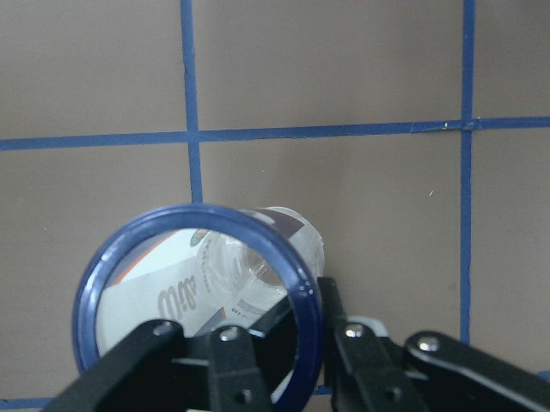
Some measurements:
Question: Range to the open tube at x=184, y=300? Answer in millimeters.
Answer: 172 mm.

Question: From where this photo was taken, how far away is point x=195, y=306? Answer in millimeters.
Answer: 176 mm.

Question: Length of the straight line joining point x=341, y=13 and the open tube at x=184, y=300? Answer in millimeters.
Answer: 288 mm.

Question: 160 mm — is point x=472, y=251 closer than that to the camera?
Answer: No.

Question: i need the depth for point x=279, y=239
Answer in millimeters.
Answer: 137 mm.

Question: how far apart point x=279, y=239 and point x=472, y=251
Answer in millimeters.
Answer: 293 mm.

